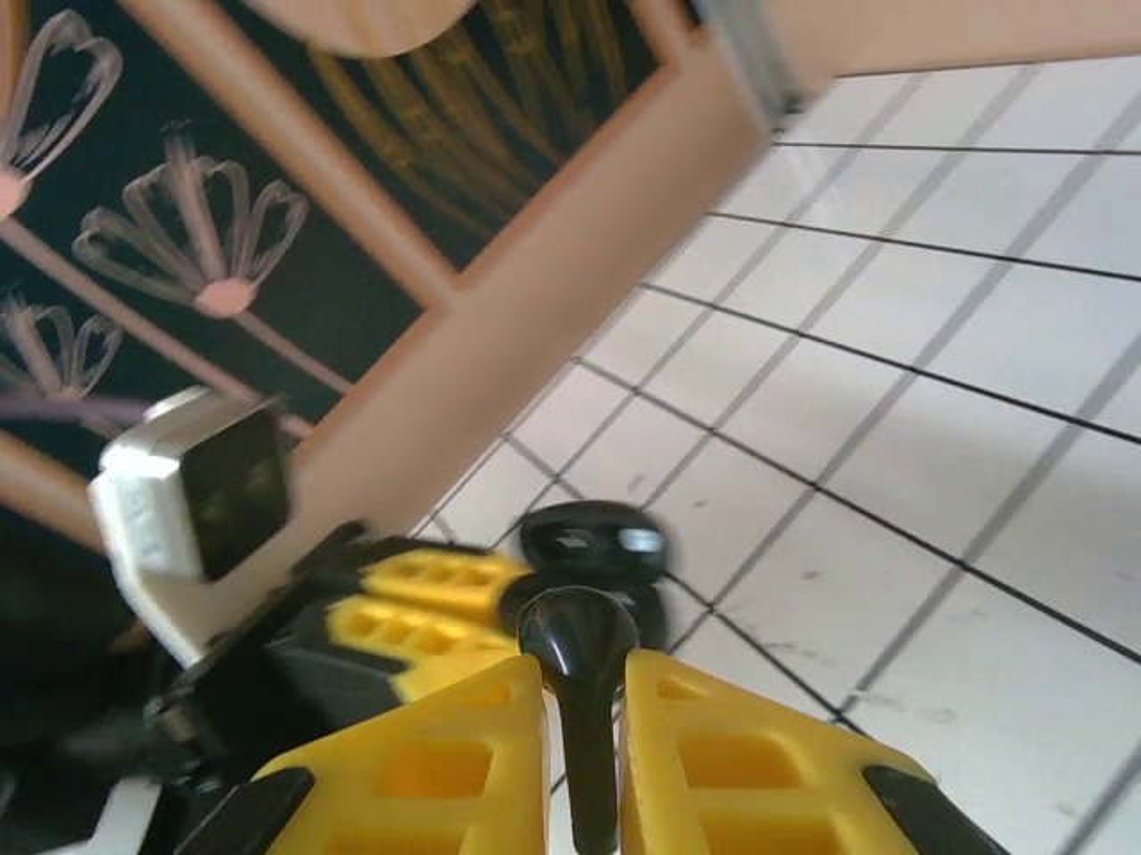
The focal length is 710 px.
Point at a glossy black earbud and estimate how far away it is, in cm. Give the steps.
Location: (596, 538)
Opposite edges: (521, 542), (667, 542)
Size in the image = 667 - 521 = 146 px
True size ≈ 4.2 cm
Depth = focal length * true size / size in the image = 710 * 4.2 / 146 = 20.4 cm
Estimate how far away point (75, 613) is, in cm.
22.7
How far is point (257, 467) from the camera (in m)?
0.198
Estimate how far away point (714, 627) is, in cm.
42.1
